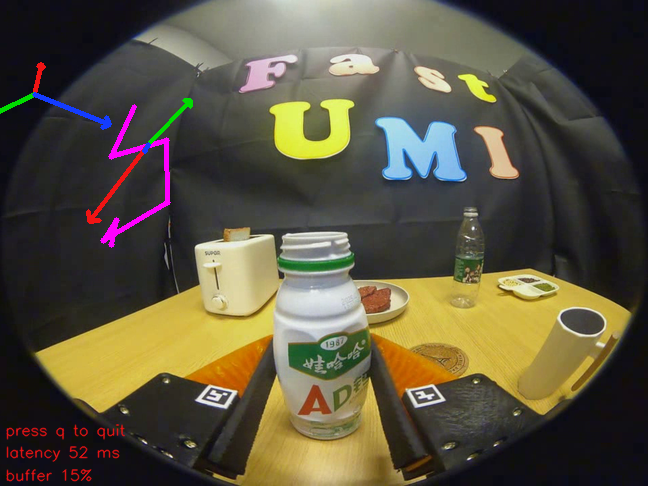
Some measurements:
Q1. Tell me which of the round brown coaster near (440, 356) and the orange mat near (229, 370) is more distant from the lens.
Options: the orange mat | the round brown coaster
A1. the round brown coaster

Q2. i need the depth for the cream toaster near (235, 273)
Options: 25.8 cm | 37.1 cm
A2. 37.1 cm

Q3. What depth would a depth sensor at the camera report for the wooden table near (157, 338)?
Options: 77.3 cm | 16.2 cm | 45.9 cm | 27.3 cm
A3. 27.3 cm

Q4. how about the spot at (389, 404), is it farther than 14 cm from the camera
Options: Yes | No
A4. No

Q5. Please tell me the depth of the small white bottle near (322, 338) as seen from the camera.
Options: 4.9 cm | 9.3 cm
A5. 9.3 cm

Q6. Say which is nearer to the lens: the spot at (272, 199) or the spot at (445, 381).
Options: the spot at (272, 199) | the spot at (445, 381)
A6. the spot at (445, 381)

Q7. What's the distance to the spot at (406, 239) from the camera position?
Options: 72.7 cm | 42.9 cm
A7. 72.7 cm

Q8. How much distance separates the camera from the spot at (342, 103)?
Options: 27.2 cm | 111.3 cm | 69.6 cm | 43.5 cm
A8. 69.6 cm

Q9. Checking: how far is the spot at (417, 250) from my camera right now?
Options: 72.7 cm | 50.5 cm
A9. 72.7 cm

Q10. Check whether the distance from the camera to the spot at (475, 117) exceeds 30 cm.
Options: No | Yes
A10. Yes

